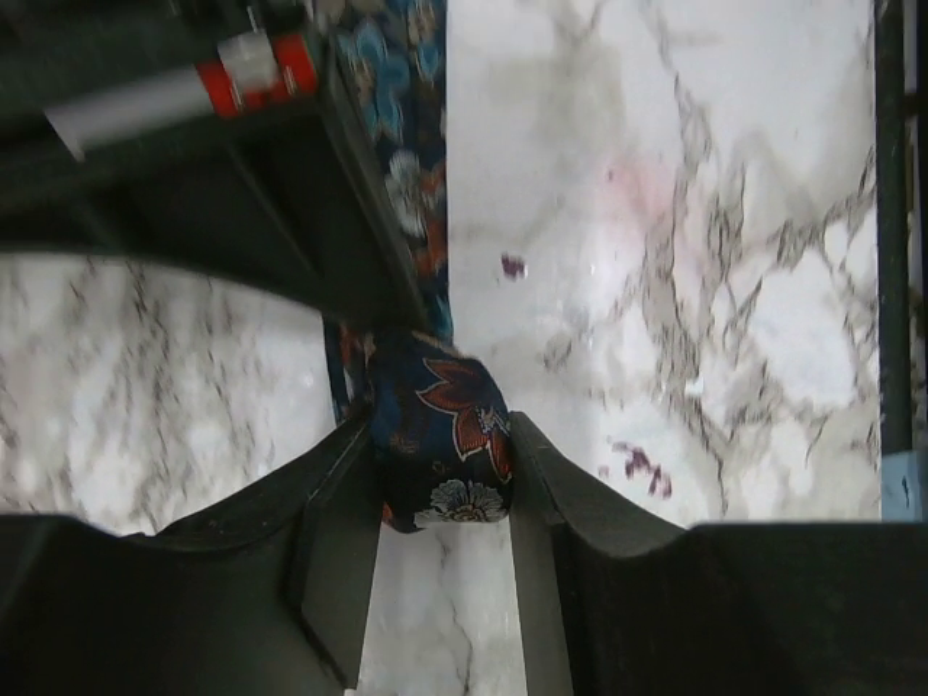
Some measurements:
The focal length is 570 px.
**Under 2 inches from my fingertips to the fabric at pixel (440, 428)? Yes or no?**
yes

